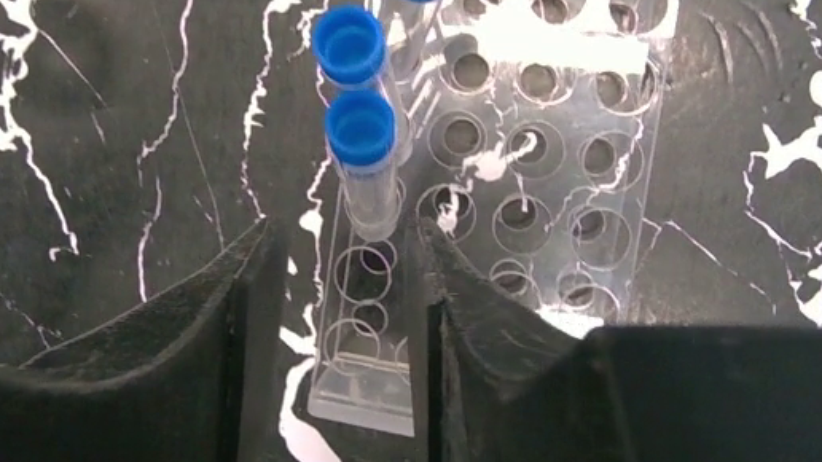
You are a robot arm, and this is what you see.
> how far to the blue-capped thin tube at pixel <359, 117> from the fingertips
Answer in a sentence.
The gap is 3 centimetres.
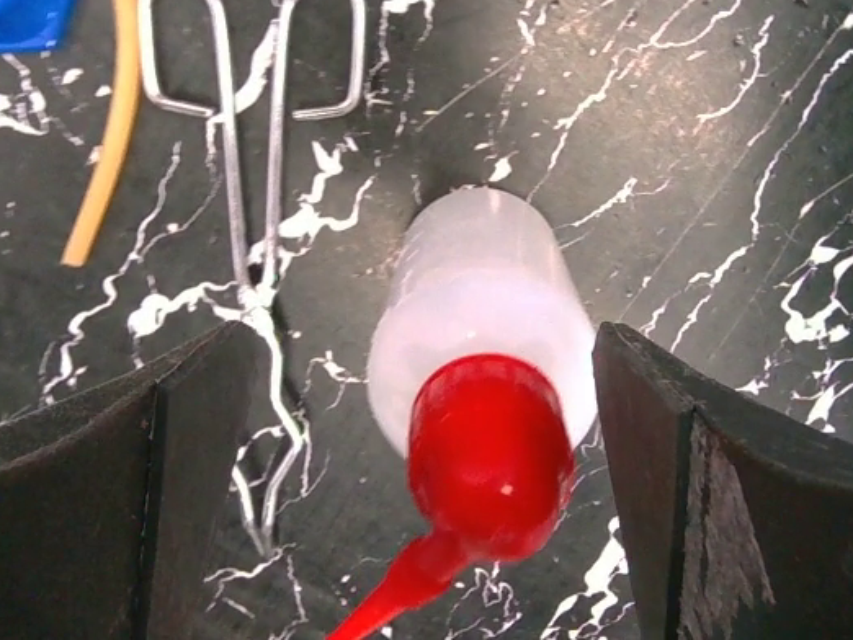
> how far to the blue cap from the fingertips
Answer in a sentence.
The gap is 19 centimetres.
